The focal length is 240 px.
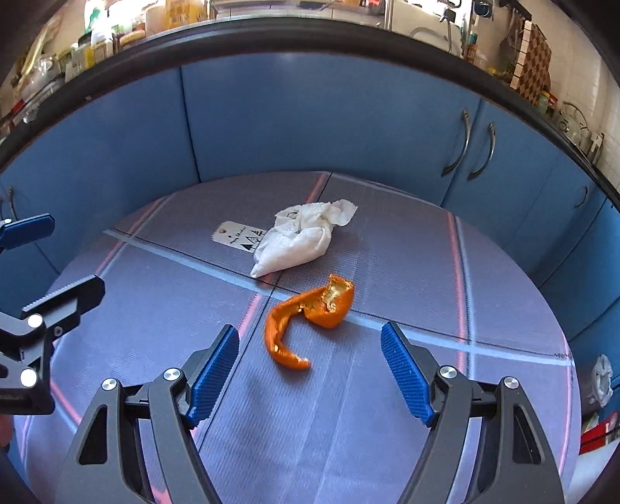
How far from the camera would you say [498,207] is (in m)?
0.390

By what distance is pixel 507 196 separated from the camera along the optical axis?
1.206 ft

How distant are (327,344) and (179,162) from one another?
0.243 meters

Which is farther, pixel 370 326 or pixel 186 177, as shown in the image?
pixel 186 177

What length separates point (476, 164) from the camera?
0.965 feet

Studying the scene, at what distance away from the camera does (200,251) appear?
0.182m

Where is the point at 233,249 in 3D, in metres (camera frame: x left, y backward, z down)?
(0.061, -0.185, -0.012)

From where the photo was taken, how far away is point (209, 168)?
0.242m

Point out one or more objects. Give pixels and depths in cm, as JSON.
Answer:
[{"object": "round counter", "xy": [388, 427], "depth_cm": 10.9}]

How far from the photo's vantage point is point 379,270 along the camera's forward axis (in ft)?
0.587

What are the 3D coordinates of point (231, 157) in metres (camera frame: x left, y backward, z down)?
(0.087, -0.239, -0.119)

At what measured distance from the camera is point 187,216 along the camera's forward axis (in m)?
0.208

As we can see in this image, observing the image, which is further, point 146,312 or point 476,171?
point 476,171

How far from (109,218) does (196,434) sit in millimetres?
302

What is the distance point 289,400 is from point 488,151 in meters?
0.429

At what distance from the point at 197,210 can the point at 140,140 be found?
0.113 metres

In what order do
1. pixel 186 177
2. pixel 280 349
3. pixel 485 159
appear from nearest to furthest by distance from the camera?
pixel 280 349, pixel 186 177, pixel 485 159

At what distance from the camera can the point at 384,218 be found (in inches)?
8.58
